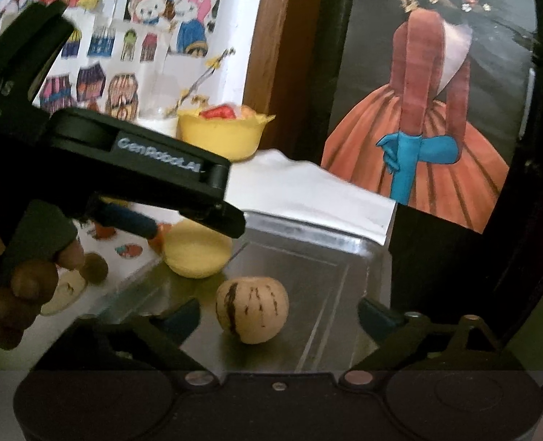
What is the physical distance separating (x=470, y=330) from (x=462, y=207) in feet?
2.708

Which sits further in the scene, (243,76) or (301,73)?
(301,73)

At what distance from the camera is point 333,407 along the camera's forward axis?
44mm

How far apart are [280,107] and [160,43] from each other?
0.360m

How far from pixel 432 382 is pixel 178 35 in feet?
2.130

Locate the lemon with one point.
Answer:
[197, 253]

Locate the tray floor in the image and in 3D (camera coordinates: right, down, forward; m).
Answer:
(313, 260), at (0.043, 0.041, 0.276)

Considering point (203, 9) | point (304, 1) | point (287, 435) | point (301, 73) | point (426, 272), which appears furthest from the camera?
point (426, 272)

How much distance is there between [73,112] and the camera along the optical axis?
75 mm

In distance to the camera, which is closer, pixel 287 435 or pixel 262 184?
pixel 287 435

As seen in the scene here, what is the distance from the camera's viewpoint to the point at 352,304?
21.8 centimetres

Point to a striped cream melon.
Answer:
(252, 309)

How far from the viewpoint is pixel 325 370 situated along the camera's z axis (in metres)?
0.157

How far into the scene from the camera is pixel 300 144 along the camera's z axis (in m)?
0.860

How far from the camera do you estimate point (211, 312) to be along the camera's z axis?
0.649ft

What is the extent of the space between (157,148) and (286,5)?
66.4 cm

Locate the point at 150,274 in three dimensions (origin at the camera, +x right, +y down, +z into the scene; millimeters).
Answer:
(-105, 46, 217)

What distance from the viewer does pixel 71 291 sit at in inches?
7.24

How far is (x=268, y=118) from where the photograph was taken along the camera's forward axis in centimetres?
54.9

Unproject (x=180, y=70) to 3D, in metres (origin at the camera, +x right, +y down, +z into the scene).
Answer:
(-0.204, -0.337, 0.519)
